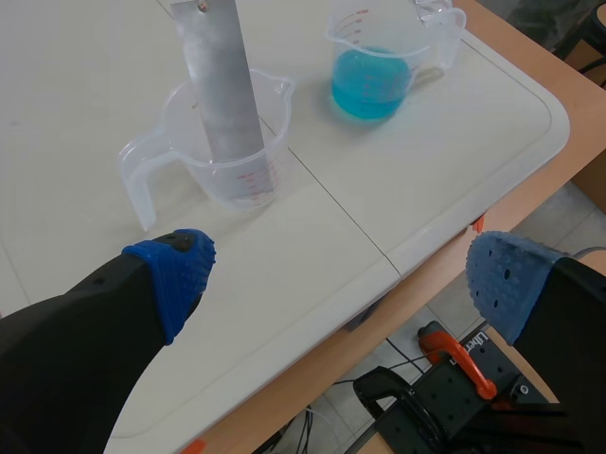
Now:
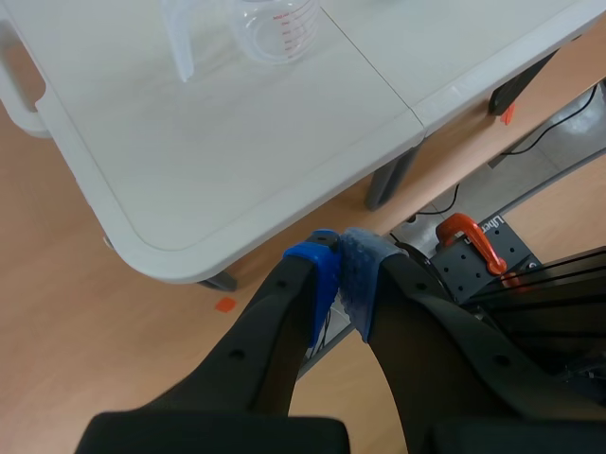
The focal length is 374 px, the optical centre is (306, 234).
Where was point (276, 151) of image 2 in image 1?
[244, 307]
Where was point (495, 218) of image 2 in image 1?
[479, 335]
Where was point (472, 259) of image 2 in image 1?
[459, 382]
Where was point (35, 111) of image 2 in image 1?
out of view
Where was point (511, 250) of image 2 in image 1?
[499, 369]
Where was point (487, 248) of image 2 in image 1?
[473, 371]
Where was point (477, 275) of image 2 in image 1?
[467, 401]
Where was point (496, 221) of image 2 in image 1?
[480, 338]
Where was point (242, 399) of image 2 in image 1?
on the gripper
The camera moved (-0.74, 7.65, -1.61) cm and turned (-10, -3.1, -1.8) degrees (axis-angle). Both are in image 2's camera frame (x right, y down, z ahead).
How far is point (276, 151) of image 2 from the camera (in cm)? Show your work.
In image 1: (244, 307)
Lens distortion: small
Without the rotation = (244, 307) rotated by (10, 3.1, 1.8) degrees = (264, 239)
Parallax in y = 239 − 151 = 88 px
Pixels from centre = 239 − 234 = 5 px
Depth = (focal length × move down − pixels from centre × move ahead) / parallax = (374 × 7.65 − 5 × (-1.61)) / 88 = (2861.1 − (-8.05)) / 88 = 2869.15 / 88 = 32.6 cm
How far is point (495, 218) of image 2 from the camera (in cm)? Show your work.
In image 1: (479, 335)
Lens distortion: small
Without the rotation = (479, 335) rotated by (10, 3.1, 1.8) degrees = (496, 275)
Parallax in y = 275 − 218 = 57 px
Pixels from centre = 275 − 234 = 41 px
Depth = (focal length × move down − pixels from centre × move ahead) / parallax = (374 × 7.65 − 41 × (-1.61)) / 57 = (2861.1 − (-66.01)) / 57 = 2927.11 / 57 = 51.4 cm
